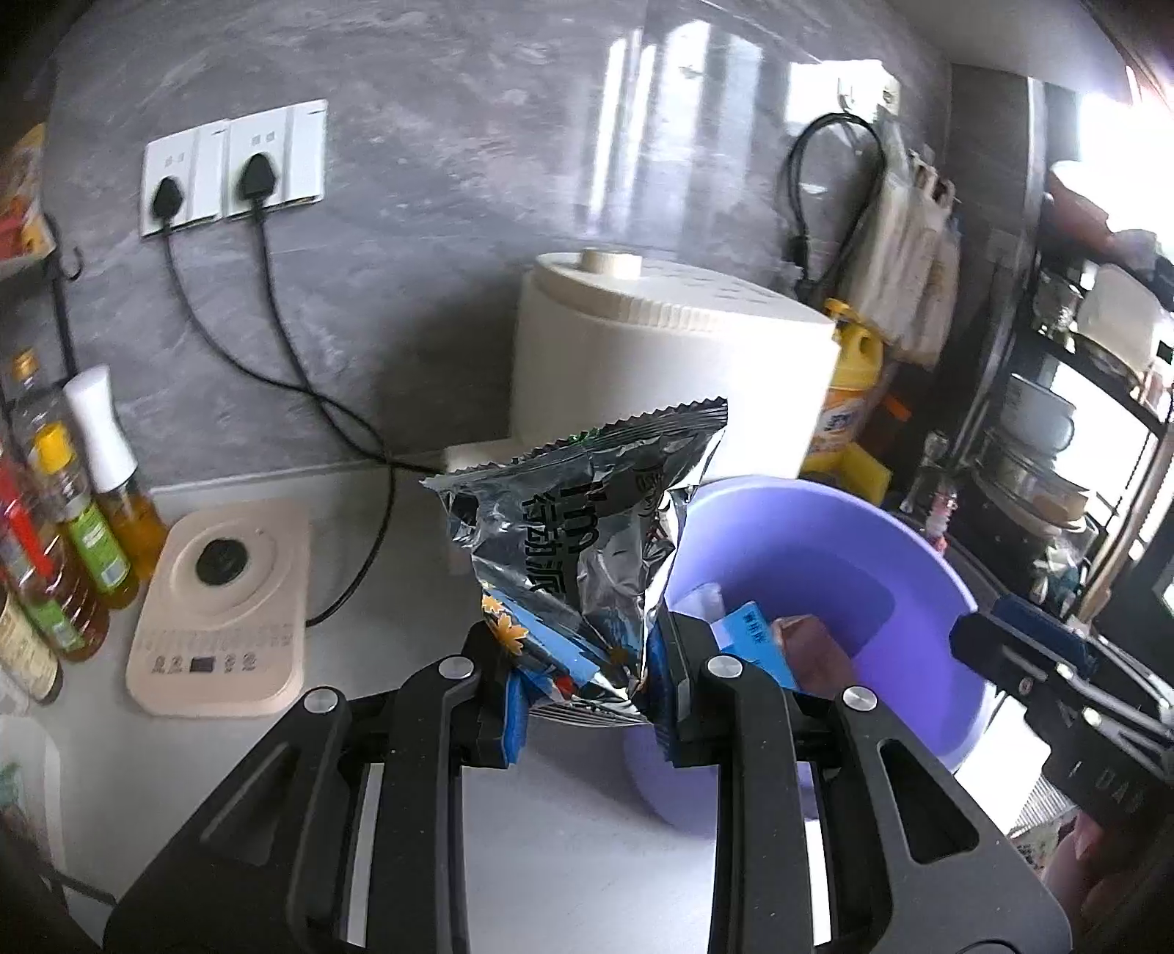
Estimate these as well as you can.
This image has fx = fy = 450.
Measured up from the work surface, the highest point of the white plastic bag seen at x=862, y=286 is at 45.8 cm.
